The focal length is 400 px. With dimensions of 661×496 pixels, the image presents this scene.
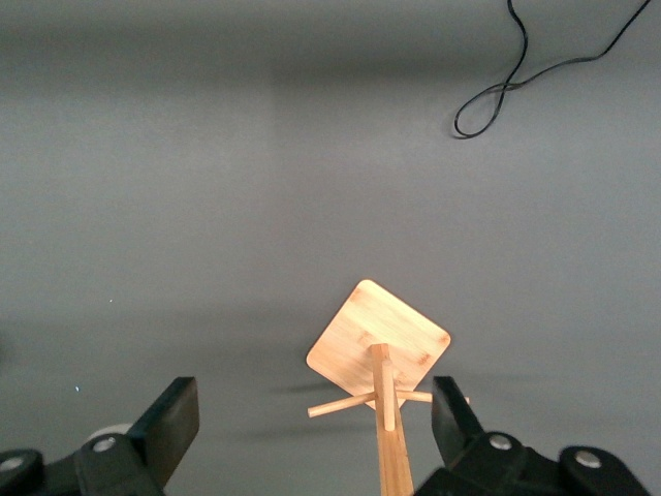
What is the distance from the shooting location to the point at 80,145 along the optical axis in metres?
0.582

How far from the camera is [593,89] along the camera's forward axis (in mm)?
542

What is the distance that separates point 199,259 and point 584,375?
1.979 feet

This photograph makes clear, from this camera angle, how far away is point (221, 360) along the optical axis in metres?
0.618

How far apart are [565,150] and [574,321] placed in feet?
0.819

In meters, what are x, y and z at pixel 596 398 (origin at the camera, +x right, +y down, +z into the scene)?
(0.399, 0.226, 0.601)

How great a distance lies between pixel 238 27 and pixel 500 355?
607 mm

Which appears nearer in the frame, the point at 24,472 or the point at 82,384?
the point at 24,472

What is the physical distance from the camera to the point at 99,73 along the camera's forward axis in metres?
0.567

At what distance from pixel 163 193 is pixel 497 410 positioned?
1.971 ft

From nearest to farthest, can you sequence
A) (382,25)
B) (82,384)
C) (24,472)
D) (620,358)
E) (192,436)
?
(24,472), (192,436), (382,25), (620,358), (82,384)

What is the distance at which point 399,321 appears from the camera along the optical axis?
58.6cm

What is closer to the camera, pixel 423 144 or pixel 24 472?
pixel 24 472

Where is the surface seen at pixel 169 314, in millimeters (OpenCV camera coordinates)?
(-251, 100, 612)

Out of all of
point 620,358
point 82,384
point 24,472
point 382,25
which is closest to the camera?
point 24,472

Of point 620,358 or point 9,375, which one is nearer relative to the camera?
point 620,358

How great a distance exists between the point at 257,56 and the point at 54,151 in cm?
33.3

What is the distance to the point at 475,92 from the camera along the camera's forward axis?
54.9 centimetres

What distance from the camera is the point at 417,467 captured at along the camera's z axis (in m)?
0.629

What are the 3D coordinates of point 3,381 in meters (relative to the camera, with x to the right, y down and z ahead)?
(-0.532, 0.214, 0.640)

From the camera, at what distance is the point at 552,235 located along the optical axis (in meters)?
0.570

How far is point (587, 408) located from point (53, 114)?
91.0 cm

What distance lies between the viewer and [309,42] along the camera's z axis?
549 millimetres
